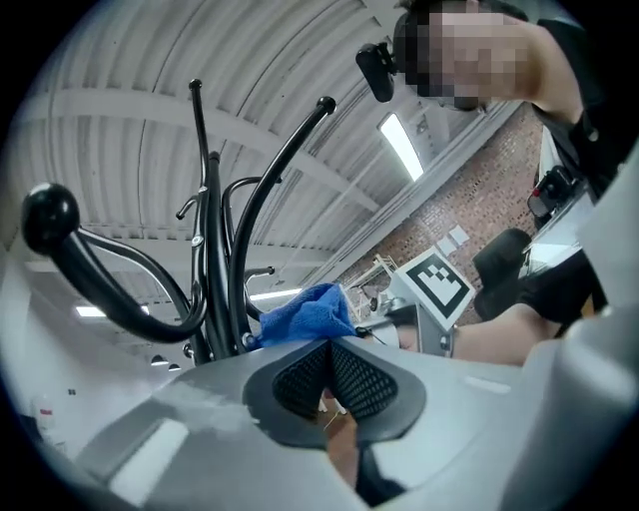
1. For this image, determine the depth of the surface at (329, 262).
11.1 feet, roughly.
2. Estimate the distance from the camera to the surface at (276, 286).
I'd estimate 10.0 feet.
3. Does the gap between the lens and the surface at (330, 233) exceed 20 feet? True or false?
false
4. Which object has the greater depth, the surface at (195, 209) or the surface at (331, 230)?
It's the surface at (331, 230).
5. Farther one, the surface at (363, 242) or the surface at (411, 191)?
I'd go with the surface at (363, 242).
